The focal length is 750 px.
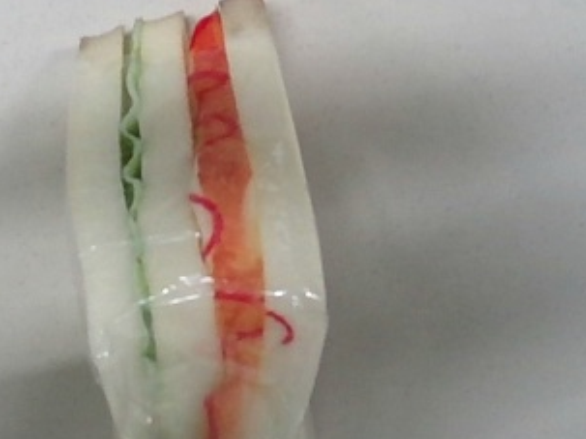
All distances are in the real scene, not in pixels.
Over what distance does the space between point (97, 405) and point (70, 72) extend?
0.318 feet

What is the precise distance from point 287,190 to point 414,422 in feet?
0.390

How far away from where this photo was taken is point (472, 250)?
0.226m

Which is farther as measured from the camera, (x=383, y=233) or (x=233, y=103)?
(x=383, y=233)

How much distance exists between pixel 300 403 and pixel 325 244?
3.40 inches

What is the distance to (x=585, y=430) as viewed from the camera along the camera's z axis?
24.9 cm

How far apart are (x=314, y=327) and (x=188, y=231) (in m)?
0.031

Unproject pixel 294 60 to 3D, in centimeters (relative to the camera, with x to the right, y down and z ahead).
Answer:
(0.0, -4.3, 20.3)

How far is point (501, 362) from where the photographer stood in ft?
0.780

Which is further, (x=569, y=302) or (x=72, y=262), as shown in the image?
(x=569, y=302)

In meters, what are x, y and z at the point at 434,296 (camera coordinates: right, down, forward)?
(0.042, 0.023, 0.228)

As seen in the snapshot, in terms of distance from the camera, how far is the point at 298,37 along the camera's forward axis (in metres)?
0.201

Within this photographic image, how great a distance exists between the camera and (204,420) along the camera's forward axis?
0.130 m

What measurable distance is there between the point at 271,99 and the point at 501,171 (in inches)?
3.46

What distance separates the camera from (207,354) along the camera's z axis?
134 mm

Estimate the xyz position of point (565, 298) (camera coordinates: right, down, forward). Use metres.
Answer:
(0.084, 0.025, 0.235)

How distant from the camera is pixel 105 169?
15.8cm

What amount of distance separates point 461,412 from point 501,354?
2.3cm

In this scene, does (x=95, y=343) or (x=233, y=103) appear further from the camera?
(x=233, y=103)

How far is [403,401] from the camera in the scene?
0.236 m

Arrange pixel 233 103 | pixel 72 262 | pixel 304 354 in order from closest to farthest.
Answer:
pixel 304 354, pixel 233 103, pixel 72 262

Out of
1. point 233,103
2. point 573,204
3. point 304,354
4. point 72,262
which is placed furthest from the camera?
point 573,204

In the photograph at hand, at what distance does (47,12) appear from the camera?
0.189 m
